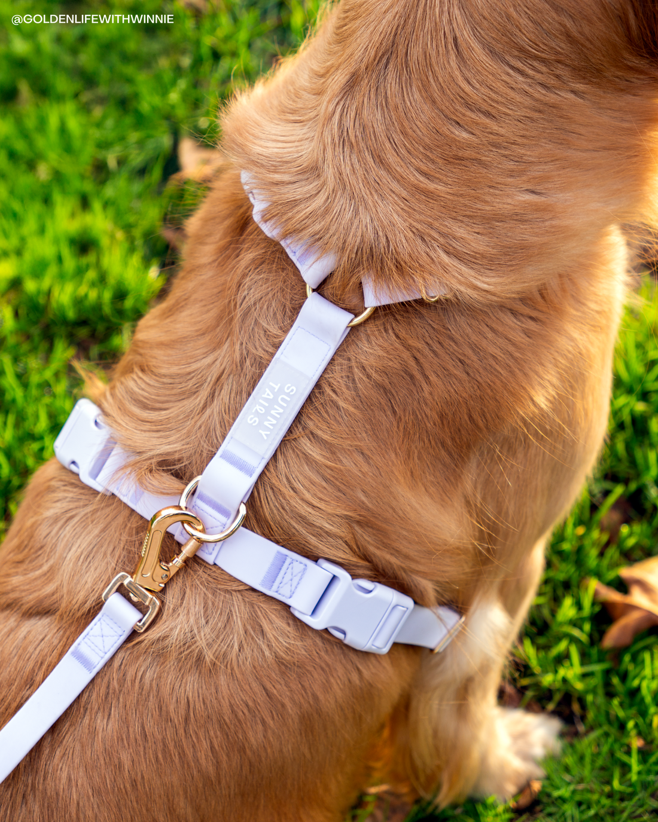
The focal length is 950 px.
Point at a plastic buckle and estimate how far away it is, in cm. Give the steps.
Position in the image: (359, 611)
Edges: (291, 608), (404, 623)
Span in pixels = sqrt((404 - 291)**2 + (623 - 608)**2) = 114 px
True span ~ 6.4 cm
Distance = focal length * true span / span in pixels = 950 * 6.4 / 114 = 53.3 cm
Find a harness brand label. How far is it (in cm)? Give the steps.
Position in the image: (271, 408)
Edges: (248, 447), (294, 367)
Span in pixels = sqrt((294 - 248)**2 + (447 - 367)**2) = 92 px
True span ~ 5.0 cm
Distance = focal length * true span / span in pixels = 950 * 5.0 / 92 = 51.6 cm
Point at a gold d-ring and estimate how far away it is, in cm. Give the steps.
Position in the image: (356, 318)
Edges: (306, 290), (366, 319)
Span in pixels = sqrt((366 - 306)**2 + (319 - 290)**2) = 67 px
True span ~ 3.6 cm
Distance = focal length * true span / span in pixels = 950 * 3.6 / 67 = 51.0 cm
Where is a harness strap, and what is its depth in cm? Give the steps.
Position in the image: (265, 557)
Edges: (58, 439), (443, 646)
Span in pixels = sqrt((443 - 58)**2 + (646 - 439)**2) = 437 px
True span ~ 24.6 cm
Distance = focal length * true span / span in pixels = 950 * 24.6 / 437 = 53.5 cm
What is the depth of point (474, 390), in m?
0.526
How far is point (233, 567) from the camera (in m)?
0.529
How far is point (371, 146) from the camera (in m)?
0.500
